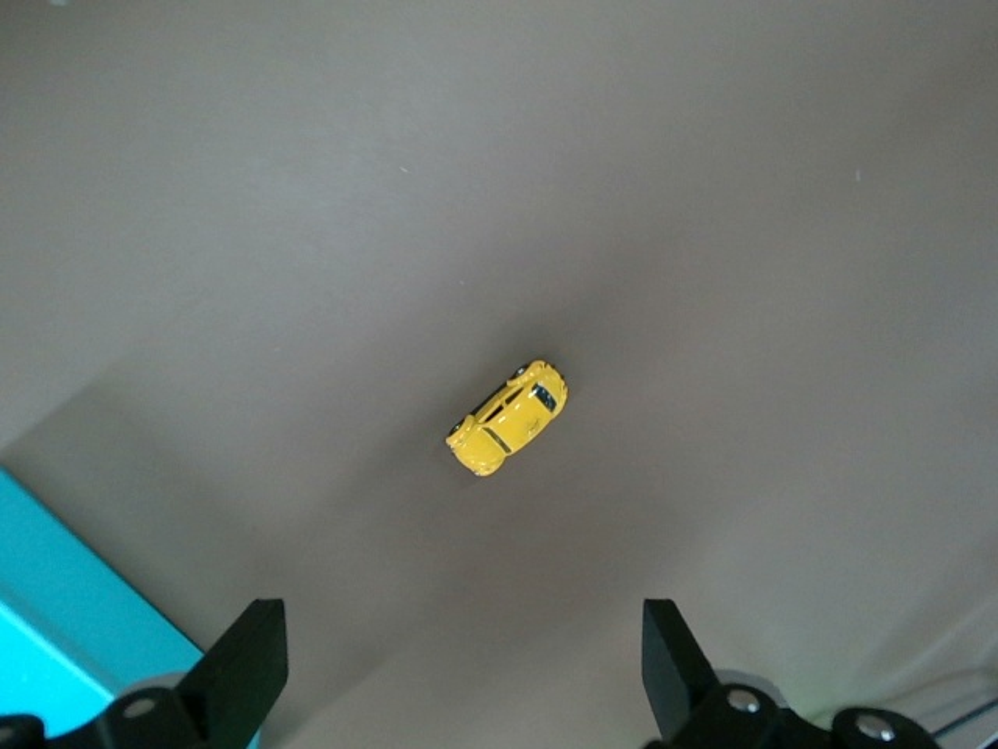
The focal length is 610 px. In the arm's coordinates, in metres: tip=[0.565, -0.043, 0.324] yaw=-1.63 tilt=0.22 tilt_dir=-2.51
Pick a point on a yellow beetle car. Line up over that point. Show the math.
Yellow beetle car: pixel (515, 414)
Spot straight below the gripper: (430, 355)
Offset right in the picture ≈ 0.063 m
Offset up in the picture ≈ -0.042 m
Picture right, in the arm's axes = (cos(yaw), sin(yaw)) = (cos(-1.63), sin(-1.63)) = (-0.059, -0.998)
Picture up, in the arm's axes = (-sin(yaw), cos(yaw)) = (0.998, -0.059)
Move = offset right × picture right + offset up × picture up = 0.063 × (-0.059, -0.998) + (-0.042) × (0.998, -0.059) = (-0.046, -0.060) m
Goal = tip + move = (0.565, -0.043) + (-0.046, -0.060) = (0.519, -0.103) m
Length of the move = √((-0.046)² + (-0.060)²) = 0.076 m
Lined up to begin with (within 0.02 m)? 0.076 ≥ 0.02, so no
